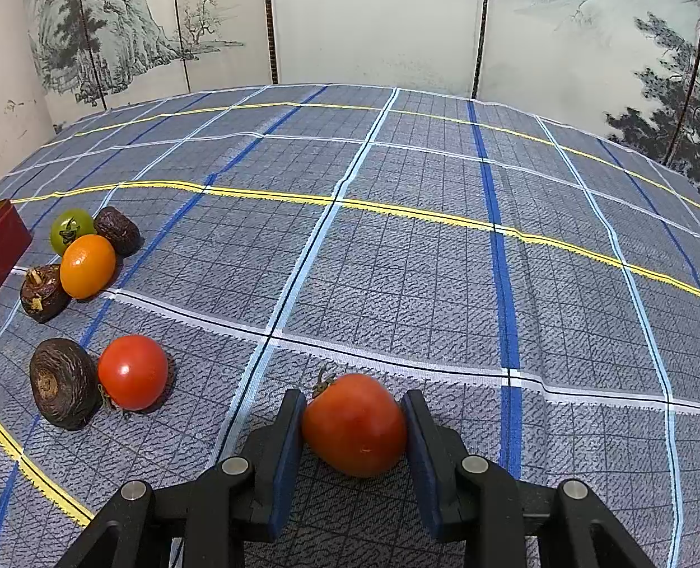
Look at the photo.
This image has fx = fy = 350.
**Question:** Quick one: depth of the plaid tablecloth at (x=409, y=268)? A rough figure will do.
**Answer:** About 0.18 m.

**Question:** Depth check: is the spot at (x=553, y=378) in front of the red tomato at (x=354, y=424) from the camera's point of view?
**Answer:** No.

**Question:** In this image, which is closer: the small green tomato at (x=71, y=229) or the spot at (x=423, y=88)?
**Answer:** The small green tomato at (x=71, y=229).

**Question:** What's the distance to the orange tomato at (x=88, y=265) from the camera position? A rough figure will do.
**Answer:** About 0.15 m.

